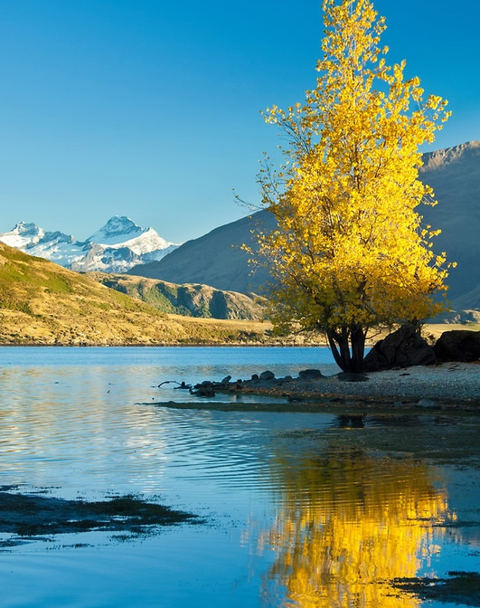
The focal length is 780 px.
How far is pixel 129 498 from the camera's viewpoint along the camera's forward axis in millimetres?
17979

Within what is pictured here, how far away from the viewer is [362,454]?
2471 centimetres

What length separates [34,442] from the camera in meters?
29.7

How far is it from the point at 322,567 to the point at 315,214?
40.1m

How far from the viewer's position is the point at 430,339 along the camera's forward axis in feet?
221

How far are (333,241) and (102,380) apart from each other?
36.7 metres

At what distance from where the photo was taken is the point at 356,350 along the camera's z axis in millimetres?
55007

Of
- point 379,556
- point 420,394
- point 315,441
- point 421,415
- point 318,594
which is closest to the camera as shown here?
point 318,594

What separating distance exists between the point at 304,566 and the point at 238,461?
1247 centimetres

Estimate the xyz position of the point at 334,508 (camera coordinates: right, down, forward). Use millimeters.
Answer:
(1964, 4275, 16282)

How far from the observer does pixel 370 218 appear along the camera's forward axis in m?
50.3

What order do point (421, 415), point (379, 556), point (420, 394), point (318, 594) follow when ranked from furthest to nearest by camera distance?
point (420, 394)
point (421, 415)
point (379, 556)
point (318, 594)

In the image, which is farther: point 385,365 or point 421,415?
point 385,365

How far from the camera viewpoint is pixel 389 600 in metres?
10.2

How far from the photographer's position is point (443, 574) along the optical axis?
1137 centimetres

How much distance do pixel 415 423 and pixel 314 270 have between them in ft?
59.1

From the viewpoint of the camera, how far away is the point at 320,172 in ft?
165

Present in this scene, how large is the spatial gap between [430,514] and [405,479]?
428 cm

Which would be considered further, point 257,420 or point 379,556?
point 257,420

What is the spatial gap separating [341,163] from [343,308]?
9.43 m

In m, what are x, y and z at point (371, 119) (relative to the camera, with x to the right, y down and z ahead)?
(8.33, -11.70, 49.44)

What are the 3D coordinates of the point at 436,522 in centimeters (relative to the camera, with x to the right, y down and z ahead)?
(375, 417, 1489)
